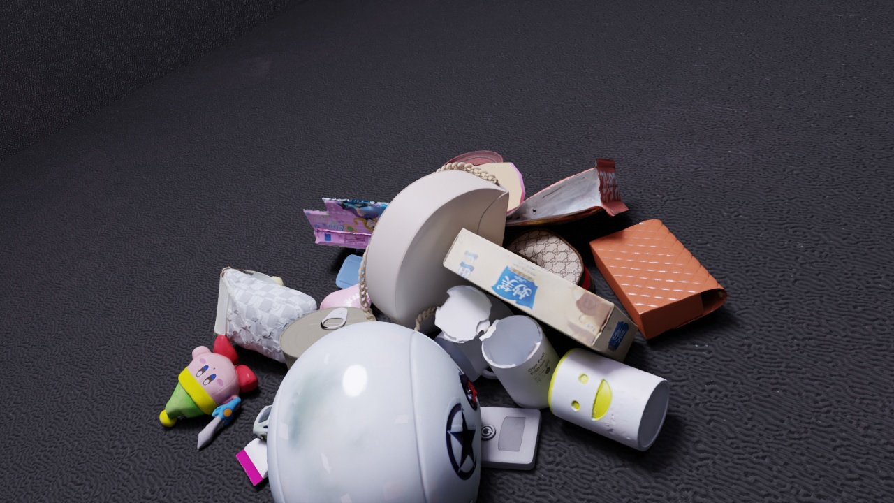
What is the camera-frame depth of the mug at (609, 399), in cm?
70.3
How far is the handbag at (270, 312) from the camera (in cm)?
97.2
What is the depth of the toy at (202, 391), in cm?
91.6
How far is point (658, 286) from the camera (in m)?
0.813
